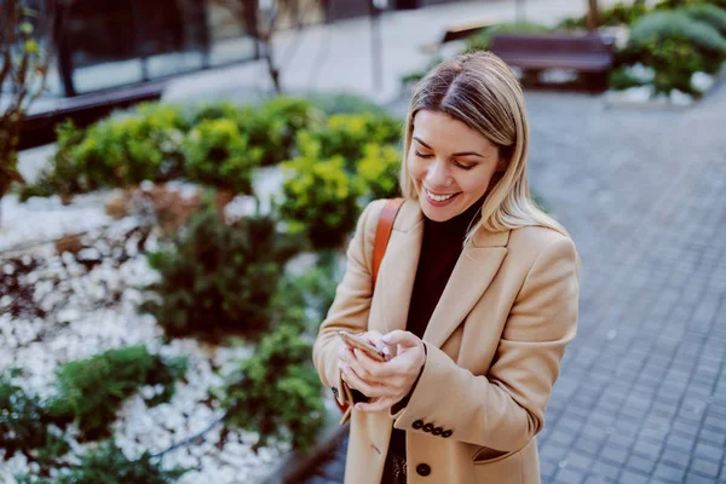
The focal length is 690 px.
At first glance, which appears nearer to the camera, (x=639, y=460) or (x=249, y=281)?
(x=639, y=460)

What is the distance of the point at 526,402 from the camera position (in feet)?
6.17

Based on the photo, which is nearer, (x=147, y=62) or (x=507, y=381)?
(x=507, y=381)

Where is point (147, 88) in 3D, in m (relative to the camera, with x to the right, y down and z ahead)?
(-3.94, -2.79, 12.52)

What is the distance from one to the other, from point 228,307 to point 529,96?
10.4 m

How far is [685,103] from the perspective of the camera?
11.8 m

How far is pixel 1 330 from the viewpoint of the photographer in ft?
13.8

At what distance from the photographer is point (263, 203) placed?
7.49 m

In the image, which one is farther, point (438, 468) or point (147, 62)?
point (147, 62)

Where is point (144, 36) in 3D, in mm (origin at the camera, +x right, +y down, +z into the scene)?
(-4740, -4451, 14891)

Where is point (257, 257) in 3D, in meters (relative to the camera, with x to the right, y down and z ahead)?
(-0.83, 0.12, 5.39)

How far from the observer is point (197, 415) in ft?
14.4

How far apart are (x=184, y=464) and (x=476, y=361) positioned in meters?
2.63

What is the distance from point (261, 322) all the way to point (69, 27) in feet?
34.5

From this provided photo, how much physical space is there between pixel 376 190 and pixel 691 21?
11.3m

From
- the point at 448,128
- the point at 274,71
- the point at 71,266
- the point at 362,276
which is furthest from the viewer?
the point at 274,71

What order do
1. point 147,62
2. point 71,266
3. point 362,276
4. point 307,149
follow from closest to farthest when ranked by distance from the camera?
1. point 362,276
2. point 71,266
3. point 307,149
4. point 147,62

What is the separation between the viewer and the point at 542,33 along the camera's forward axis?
14.7 m

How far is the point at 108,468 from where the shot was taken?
346 centimetres

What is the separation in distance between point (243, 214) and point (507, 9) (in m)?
26.7

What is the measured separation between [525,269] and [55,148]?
25.0ft

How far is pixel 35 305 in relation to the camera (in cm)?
451

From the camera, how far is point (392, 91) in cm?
1426
